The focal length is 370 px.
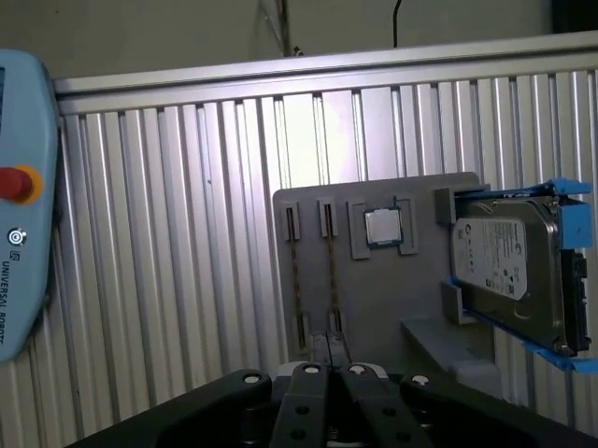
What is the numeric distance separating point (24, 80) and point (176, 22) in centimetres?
88.4

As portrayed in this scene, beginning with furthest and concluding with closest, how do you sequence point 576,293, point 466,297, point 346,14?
point 346,14
point 466,297
point 576,293

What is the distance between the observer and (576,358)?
0.721 ft

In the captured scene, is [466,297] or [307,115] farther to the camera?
[307,115]

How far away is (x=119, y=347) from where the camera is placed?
14.89 inches

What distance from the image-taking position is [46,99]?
1.123ft

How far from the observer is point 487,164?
372mm

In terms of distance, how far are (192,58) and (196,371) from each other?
0.936 meters

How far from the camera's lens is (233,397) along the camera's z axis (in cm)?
9.7

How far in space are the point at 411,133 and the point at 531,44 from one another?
0.148m

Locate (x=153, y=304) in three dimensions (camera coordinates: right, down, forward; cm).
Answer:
(-15.0, 7.8, 37.7)

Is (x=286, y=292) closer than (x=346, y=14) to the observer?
Yes

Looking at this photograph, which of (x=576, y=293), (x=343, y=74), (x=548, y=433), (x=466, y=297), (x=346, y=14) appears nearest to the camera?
(x=548, y=433)

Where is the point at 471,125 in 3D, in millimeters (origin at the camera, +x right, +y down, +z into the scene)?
(173, -104, 371)

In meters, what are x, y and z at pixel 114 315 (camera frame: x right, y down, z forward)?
(-0.191, 0.090, 0.377)

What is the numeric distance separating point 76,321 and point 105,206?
0.403ft

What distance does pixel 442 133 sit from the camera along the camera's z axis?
37.1cm

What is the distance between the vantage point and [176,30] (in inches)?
42.43

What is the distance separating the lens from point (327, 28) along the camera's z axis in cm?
103.3

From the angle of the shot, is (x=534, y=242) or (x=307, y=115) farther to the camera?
(x=307, y=115)

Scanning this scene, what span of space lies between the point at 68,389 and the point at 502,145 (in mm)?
513

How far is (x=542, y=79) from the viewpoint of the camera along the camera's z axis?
0.368m

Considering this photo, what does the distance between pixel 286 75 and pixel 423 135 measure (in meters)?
0.151
